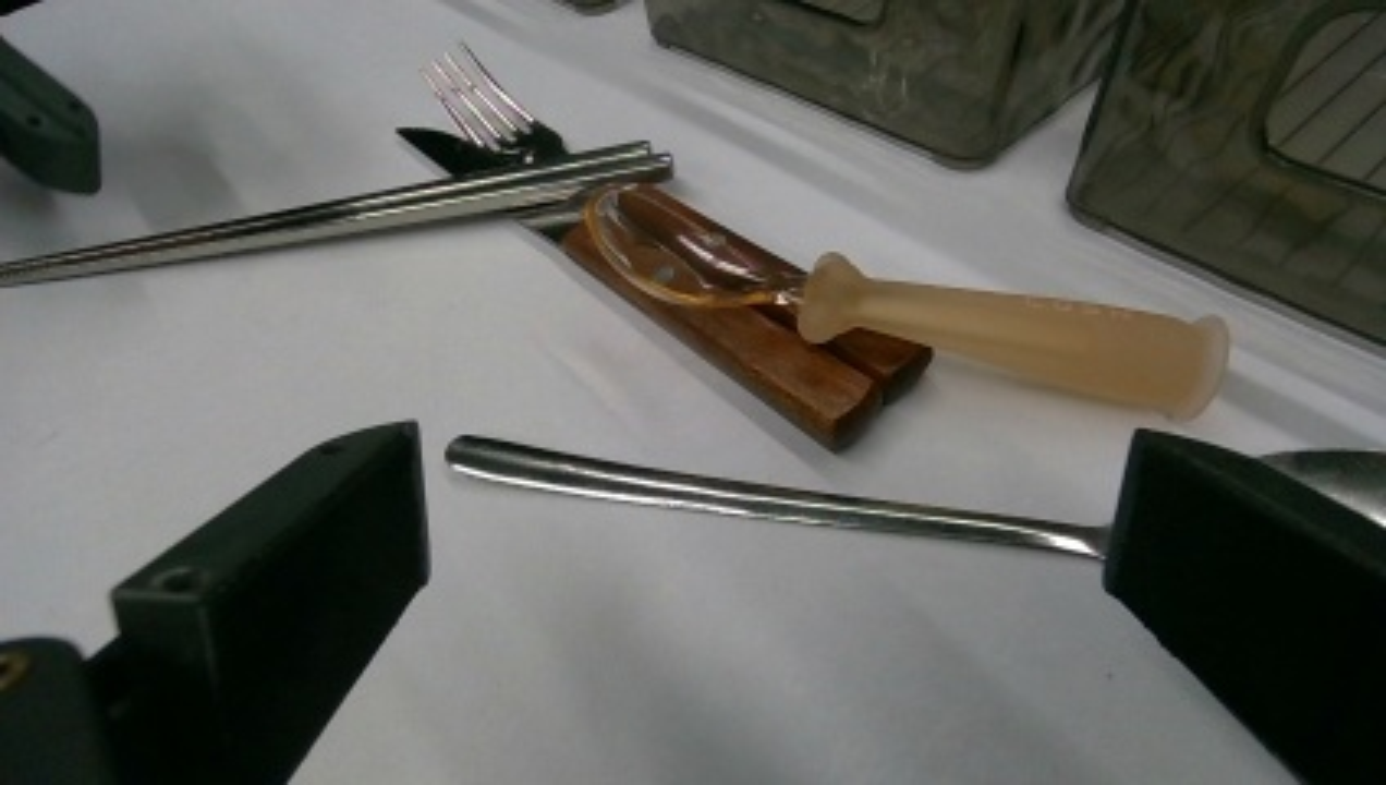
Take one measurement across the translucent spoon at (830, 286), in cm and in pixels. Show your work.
Physical span ≈ 13.4 cm
Edge pixels: (591, 231), (1221, 378)
Span in pixels = √((1221 − 591)² + (378 − 231)²) = 647 px
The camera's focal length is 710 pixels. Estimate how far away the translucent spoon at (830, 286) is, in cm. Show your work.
Depth = focal length × physical span ÷ span in pixels = 710 × 13.4 ÷ 647 = 14.7 cm
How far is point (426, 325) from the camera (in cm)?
18.8
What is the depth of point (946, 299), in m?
0.14
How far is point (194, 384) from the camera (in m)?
0.19
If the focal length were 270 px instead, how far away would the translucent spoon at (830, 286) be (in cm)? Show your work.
Depth = focal length × physical span ÷ span in pixels = 270 × 13.4 ÷ 647 = 5.6 cm
